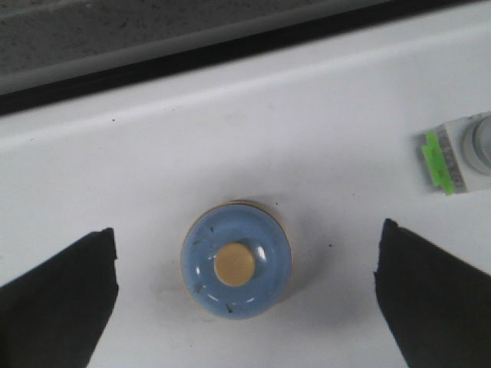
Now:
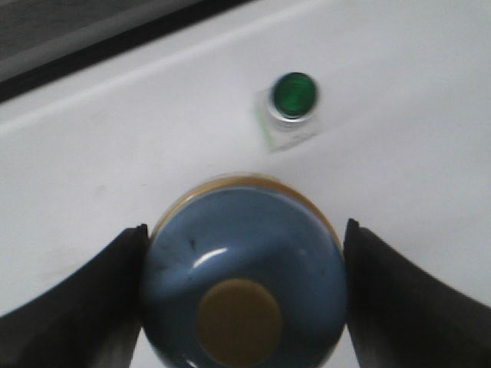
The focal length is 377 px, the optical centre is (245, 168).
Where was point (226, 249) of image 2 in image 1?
moved
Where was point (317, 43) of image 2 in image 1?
out of view
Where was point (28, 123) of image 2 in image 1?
[178, 114]
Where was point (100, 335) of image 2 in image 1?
on the gripper
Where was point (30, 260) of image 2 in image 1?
[154, 267]
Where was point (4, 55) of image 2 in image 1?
[190, 37]
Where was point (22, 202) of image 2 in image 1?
[157, 200]
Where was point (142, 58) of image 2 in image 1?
[311, 66]
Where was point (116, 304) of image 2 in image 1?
on the gripper
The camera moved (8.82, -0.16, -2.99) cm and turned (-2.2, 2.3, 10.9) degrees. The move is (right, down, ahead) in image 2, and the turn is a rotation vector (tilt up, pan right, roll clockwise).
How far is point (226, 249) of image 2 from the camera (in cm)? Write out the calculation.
Match in image 1: it moved, so can't triangulate
Estimated depth ≈ 8.6 cm
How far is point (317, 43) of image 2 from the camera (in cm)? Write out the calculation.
Match in image 1: out of view, so can't triangulate
Estimated depth ≈ 26.3 cm
